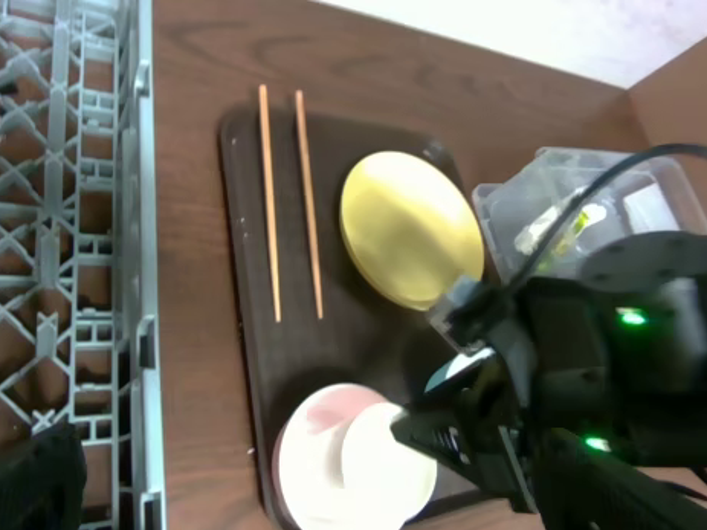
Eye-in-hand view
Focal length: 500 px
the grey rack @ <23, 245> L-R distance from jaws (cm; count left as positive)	+20.5
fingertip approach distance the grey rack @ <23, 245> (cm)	25.5
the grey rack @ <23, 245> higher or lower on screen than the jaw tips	higher
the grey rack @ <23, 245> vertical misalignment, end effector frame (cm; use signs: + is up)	-6.4
